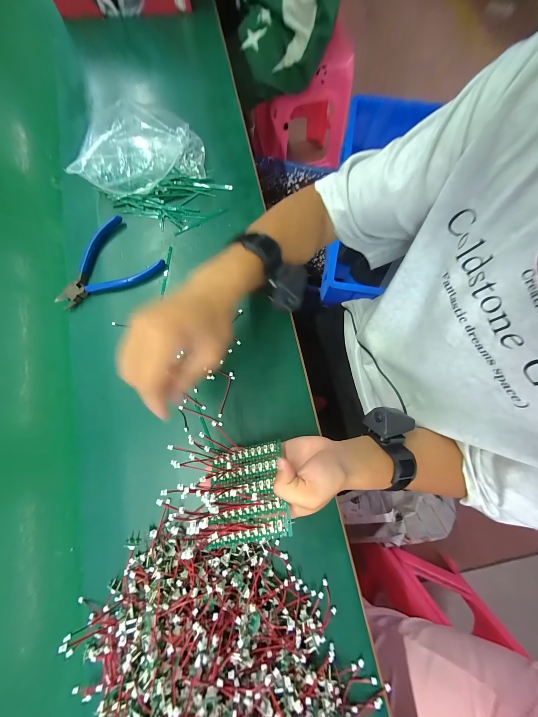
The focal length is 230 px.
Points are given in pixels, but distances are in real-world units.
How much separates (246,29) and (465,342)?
1022 millimetres

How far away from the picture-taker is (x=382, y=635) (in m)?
0.426

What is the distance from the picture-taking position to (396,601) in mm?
635

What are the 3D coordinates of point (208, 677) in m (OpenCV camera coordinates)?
(-0.051, 0.271, 0.196)

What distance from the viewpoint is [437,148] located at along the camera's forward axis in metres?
0.212

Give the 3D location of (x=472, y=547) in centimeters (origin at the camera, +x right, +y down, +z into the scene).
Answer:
(79.9, 74.2, 90.2)

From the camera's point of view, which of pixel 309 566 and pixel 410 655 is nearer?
pixel 309 566

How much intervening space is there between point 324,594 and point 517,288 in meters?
0.353

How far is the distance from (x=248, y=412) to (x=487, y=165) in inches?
13.06

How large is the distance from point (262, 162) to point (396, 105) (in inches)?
18.51

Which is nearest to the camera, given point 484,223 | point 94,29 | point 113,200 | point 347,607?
point 484,223

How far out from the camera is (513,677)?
1.287 feet

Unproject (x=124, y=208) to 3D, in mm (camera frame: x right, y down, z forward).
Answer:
(-220, -228, 349)

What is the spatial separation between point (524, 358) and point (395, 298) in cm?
15.4

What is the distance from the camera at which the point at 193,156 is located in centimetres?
36.3

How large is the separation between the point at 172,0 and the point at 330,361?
0.760m

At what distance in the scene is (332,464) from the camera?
228 mm

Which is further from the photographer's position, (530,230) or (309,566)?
(309,566)

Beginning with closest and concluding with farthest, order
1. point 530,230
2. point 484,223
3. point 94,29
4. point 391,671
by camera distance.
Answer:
point 530,230 → point 484,223 → point 391,671 → point 94,29

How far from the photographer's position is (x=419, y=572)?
0.726 meters

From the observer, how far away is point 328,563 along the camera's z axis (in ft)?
0.859

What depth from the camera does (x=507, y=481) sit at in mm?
238
